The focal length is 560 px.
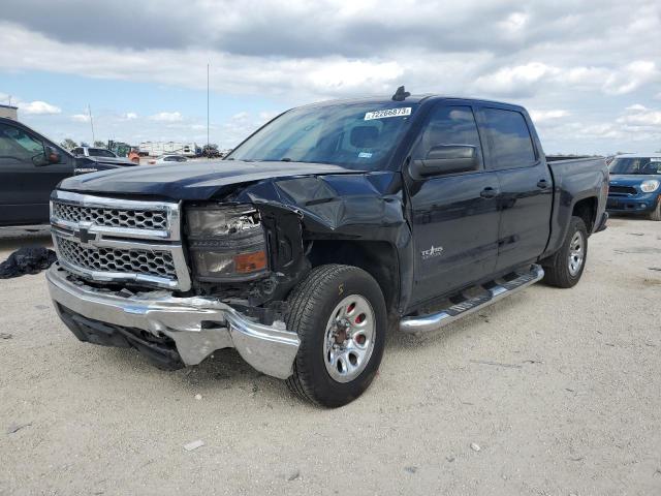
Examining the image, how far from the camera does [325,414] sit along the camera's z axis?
3.12 metres

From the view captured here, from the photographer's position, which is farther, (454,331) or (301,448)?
(454,331)

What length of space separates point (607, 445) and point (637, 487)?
0.34 metres

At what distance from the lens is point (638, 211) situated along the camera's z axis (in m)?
12.9

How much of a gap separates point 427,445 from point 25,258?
17.7 ft

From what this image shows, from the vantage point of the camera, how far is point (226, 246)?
2637 mm

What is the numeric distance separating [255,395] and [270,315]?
0.80 m

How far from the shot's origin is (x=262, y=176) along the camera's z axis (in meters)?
2.88

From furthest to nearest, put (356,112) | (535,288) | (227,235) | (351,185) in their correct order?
(535,288), (356,112), (351,185), (227,235)

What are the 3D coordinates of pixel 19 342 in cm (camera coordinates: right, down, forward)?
(-231, 70, 412)

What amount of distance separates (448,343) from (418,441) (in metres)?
1.49

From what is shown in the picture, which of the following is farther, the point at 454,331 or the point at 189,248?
the point at 454,331

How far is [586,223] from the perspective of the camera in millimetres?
6391

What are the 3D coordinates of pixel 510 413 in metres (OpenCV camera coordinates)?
(1.04, 0.95, 3.20)

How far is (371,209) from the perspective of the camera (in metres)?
3.21

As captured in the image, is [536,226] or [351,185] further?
[536,226]

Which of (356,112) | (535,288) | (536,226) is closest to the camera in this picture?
(356,112)

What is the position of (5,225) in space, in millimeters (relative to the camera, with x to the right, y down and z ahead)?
(-4584, -313, 7840)

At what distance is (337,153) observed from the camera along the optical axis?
3.76m

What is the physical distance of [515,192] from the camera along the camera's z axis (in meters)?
4.60

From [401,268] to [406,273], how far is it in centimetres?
6

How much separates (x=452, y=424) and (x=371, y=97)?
8.20 ft

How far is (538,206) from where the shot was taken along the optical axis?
501cm
